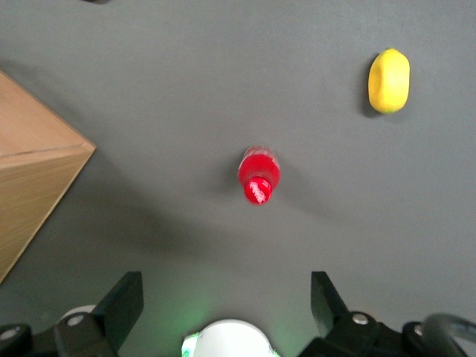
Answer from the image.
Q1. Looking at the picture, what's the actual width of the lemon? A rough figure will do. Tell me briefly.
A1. Roughly 2 inches.

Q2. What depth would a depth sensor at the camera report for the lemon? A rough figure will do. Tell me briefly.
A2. Roughly 15 inches.

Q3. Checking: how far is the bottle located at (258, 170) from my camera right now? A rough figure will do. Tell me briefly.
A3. Somewhere near 12 inches.

